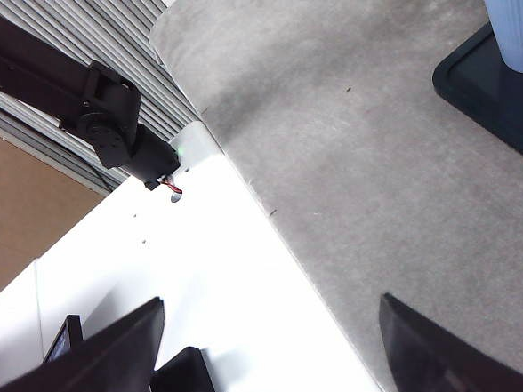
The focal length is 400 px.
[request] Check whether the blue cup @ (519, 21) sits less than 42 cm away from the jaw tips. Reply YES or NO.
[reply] YES
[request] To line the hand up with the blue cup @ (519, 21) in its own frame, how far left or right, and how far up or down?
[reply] right by 17.5 cm and up by 9.5 cm
